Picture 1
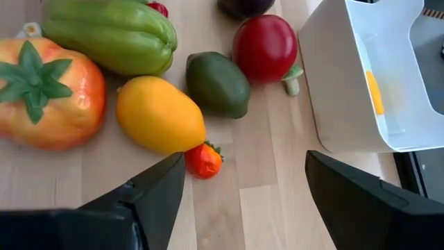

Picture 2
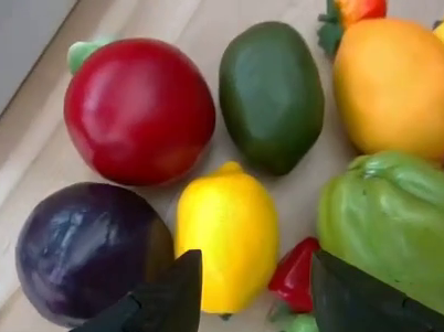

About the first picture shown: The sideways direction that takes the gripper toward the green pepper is left.
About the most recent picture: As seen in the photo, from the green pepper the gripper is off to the left.
